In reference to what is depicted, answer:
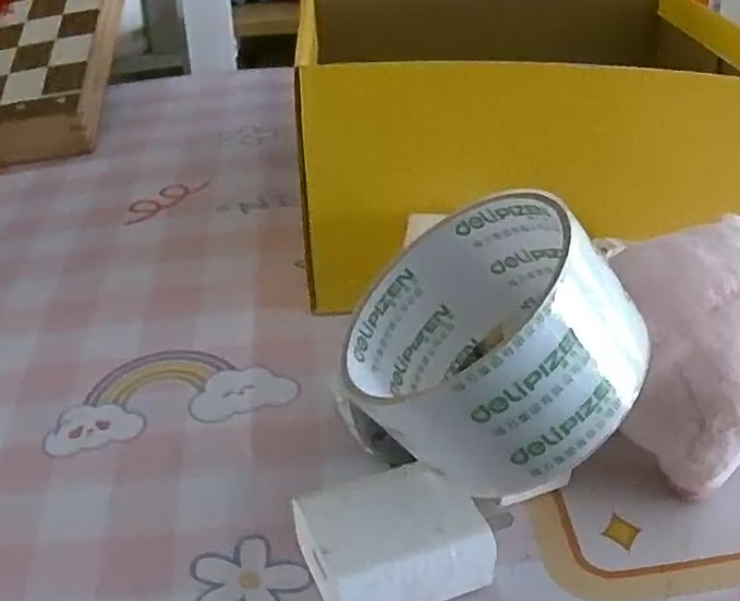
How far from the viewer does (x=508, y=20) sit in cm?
50.6

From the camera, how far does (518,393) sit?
0.657ft

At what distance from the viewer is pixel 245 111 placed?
0.605 m

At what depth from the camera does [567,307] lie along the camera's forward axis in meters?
0.201

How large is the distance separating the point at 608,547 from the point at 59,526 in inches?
7.64

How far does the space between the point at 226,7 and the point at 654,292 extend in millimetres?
534

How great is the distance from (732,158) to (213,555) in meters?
0.275

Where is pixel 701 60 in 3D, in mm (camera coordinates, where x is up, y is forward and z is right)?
(151, 448, 196)

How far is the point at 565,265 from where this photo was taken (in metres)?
0.202

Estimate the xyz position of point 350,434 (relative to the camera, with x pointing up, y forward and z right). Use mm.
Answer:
(-51, 306, -7)

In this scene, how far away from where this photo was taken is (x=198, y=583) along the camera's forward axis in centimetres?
24.9

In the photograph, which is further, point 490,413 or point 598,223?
point 598,223

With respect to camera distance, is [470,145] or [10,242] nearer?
[470,145]

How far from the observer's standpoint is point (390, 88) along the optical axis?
314 millimetres

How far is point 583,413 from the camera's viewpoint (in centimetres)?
20.8

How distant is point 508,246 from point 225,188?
268mm

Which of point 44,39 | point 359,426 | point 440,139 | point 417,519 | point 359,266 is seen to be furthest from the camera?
point 44,39

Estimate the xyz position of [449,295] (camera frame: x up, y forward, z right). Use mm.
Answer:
(2, 275, 27)

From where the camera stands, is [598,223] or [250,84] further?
[250,84]

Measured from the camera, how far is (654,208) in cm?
35.1

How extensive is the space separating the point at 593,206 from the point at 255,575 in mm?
213

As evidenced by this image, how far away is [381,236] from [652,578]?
7.12 inches

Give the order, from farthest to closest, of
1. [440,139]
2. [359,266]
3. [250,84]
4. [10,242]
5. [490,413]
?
1. [250,84]
2. [10,242]
3. [359,266]
4. [440,139]
5. [490,413]
